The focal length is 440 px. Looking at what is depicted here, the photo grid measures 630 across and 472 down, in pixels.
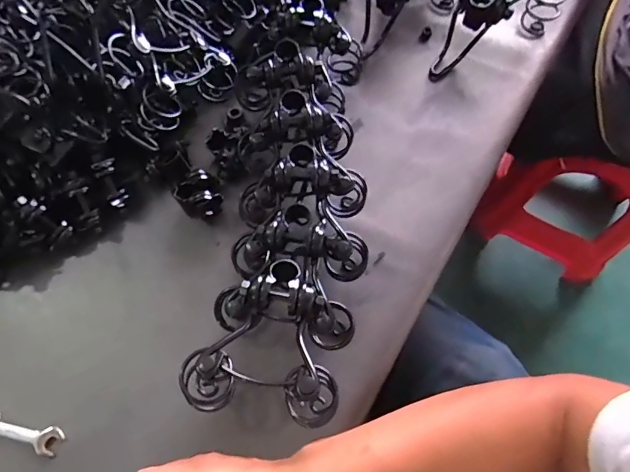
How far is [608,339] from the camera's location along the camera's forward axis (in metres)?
1.257

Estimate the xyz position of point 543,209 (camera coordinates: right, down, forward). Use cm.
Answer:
(70.8, -7.8, 136.1)

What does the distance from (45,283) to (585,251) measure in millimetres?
1187

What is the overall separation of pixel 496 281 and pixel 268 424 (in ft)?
3.254

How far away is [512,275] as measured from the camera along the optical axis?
47.84 inches

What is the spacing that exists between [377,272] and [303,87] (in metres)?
0.222

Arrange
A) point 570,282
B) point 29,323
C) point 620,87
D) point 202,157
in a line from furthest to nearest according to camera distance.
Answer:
point 570,282 > point 620,87 > point 202,157 > point 29,323

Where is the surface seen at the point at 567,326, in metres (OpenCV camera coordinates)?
(0.724, 0.263, 1.248)

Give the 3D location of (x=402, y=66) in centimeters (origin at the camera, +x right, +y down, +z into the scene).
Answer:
(11.5, -22.2, 58.2)

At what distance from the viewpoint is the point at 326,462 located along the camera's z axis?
333mm

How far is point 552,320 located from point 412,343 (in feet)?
2.988

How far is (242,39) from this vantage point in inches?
21.42

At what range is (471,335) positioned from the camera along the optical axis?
53.6 centimetres

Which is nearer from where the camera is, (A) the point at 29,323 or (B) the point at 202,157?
(A) the point at 29,323

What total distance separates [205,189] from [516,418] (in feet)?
1.188

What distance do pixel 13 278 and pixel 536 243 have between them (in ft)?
3.722

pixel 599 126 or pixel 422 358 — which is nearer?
pixel 422 358

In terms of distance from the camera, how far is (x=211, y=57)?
509mm

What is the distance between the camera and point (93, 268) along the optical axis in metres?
0.473

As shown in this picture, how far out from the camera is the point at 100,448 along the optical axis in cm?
39.5

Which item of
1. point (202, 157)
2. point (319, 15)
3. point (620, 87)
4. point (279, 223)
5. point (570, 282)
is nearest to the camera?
point (279, 223)

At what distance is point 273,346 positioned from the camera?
0.442 meters

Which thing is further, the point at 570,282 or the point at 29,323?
the point at 570,282
